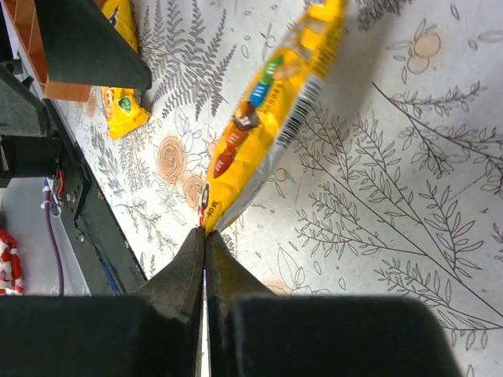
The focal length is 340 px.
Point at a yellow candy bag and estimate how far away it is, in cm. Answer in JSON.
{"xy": [266, 123], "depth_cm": 13.3}
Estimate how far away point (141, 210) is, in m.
0.33
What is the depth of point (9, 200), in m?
0.76
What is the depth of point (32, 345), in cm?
3.1
